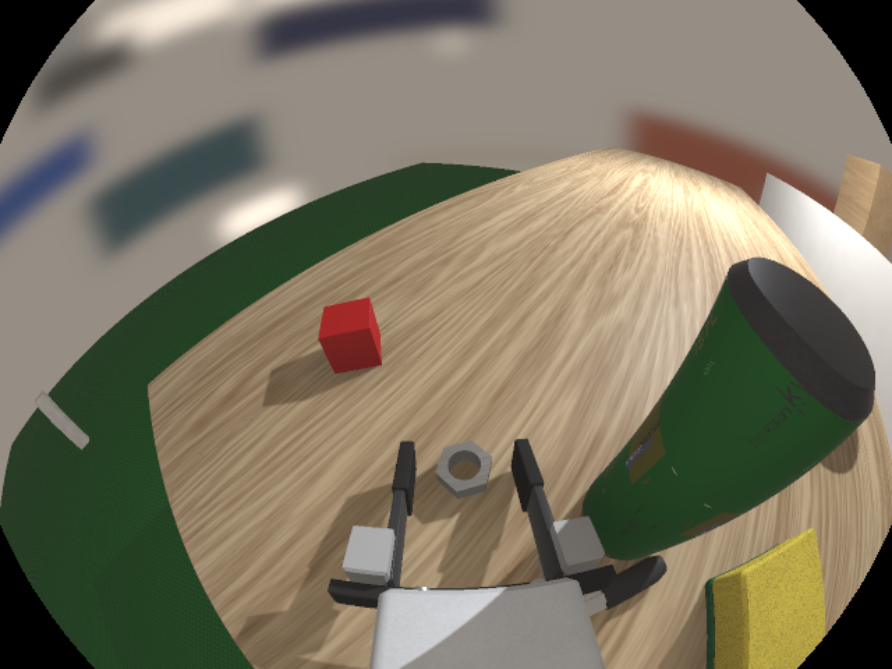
The gap between the jaw tips and pixel 516,276 is about twenty centimetres.
The can @ 736,414 lies roughly thirteen centimetres from the fingertips.
To be in line with the plug @ 627,584, the fingertips should slide seven centimetres to the right.
The cube @ 350,336 appears at a camera distance of nineteen centimetres.
The TCP must translate sideways to align with the cube @ 350,336, by seven centimetres to the left.
For the tool tip to get to pixel 457,347, move it zero centimetres to the left, three centimetres up and nine centimetres forward.
